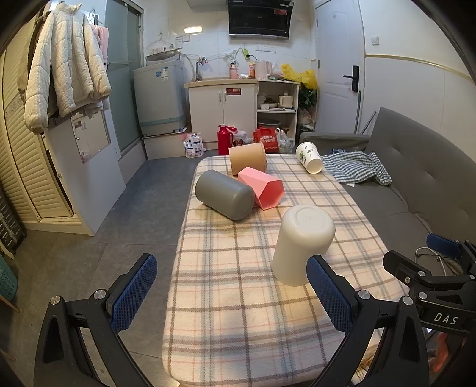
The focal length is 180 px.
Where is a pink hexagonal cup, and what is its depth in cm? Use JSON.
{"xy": [263, 187], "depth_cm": 33.8}
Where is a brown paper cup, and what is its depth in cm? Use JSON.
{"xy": [248, 158], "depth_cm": 43.7}
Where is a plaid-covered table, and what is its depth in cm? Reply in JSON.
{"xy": [238, 298], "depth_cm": 22.4}
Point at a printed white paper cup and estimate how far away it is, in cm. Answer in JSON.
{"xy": [309, 158], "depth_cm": 46.4}
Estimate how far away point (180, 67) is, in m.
1.525
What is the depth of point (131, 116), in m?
1.555
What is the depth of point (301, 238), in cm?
18.4
